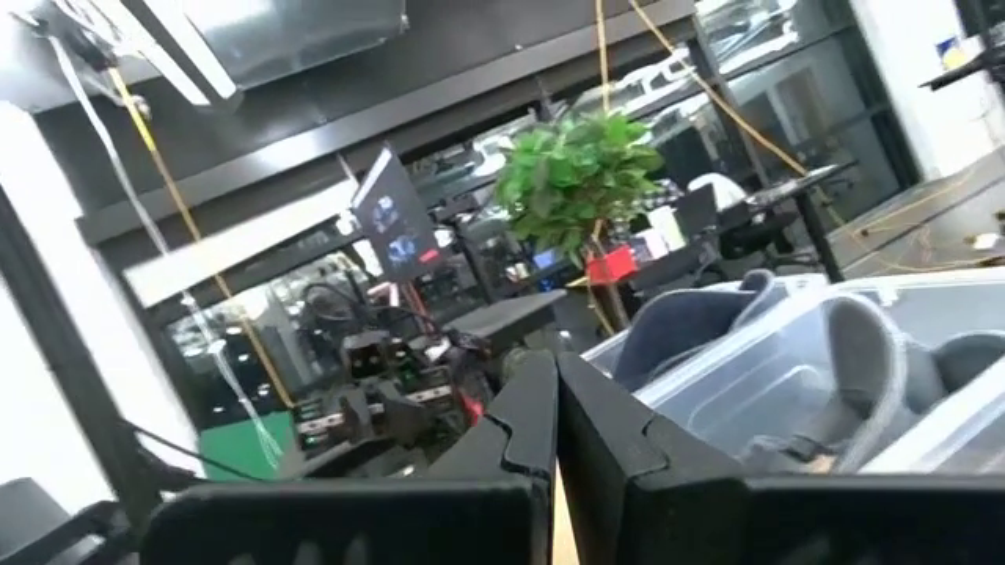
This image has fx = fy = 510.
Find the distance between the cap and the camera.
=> around 456 millimeters
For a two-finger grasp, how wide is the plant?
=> around 220 millimeters
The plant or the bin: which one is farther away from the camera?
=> the plant
